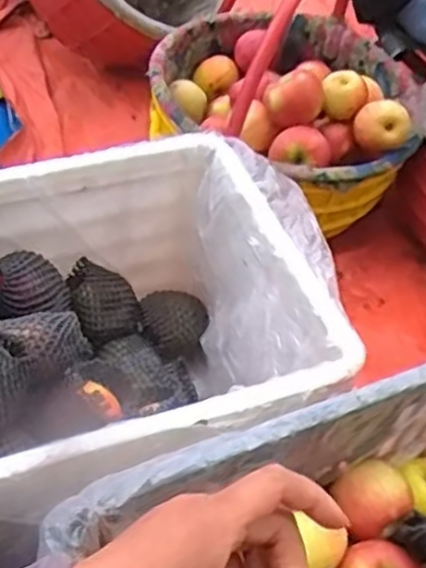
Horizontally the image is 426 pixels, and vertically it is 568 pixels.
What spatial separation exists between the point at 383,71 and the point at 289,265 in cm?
55.6

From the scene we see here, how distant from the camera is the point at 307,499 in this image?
1.039ft

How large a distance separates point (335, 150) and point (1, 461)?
0.67m

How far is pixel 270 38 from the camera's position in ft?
2.94

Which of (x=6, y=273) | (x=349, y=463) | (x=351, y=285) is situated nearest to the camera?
(x=349, y=463)

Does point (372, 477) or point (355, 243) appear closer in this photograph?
point (372, 477)

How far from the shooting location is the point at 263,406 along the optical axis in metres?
0.59

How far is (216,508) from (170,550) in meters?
0.03

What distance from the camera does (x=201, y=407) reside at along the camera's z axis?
0.58 metres

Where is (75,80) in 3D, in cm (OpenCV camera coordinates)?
(-26.6, -39.1, 134.9)

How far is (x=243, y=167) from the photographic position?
78.6cm

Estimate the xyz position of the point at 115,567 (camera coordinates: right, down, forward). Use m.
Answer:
(-0.040, 0.116, 0.285)

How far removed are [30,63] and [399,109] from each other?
737 millimetres

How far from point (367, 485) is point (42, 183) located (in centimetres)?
44.4

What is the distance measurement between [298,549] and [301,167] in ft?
2.24

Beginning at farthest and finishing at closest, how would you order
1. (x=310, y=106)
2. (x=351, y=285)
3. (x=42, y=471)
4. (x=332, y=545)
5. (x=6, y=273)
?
(x=351, y=285)
(x=310, y=106)
(x=6, y=273)
(x=332, y=545)
(x=42, y=471)

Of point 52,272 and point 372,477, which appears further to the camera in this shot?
point 52,272

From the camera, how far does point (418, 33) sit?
1195 mm

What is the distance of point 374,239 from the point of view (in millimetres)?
1155

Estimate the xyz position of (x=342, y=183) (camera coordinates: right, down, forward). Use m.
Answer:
(0.166, -0.131, 0.965)

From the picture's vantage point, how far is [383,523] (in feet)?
2.10

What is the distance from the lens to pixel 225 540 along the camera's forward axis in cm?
29.1

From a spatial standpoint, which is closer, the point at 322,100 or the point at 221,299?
the point at 221,299
